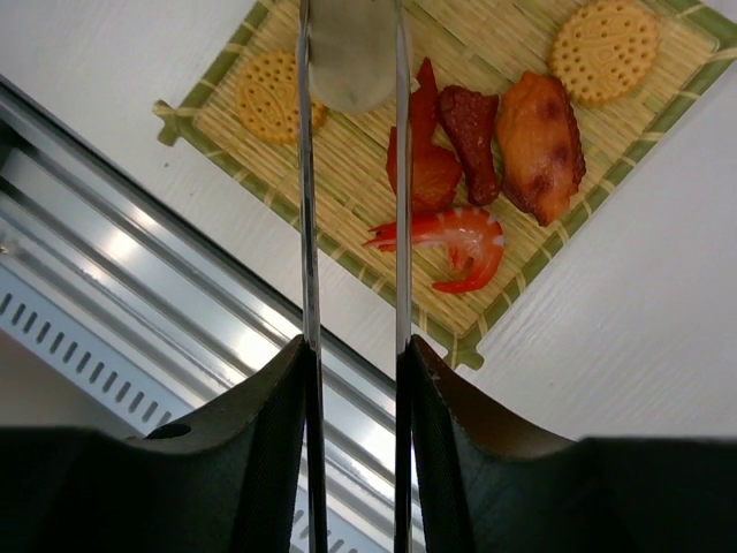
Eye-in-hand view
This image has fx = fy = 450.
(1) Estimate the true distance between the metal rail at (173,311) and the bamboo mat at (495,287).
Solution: 19.9 cm
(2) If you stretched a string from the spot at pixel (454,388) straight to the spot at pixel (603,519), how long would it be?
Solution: 6.6 cm
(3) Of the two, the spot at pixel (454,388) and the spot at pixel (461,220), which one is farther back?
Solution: the spot at pixel (461,220)
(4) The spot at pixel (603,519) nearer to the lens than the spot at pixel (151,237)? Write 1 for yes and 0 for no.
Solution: 1
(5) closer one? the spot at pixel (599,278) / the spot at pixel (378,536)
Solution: the spot at pixel (599,278)
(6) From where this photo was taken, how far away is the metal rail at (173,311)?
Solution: 28.7 cm
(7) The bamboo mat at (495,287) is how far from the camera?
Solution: 25.0 cm
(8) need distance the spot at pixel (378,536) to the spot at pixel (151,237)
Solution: 24.4 cm
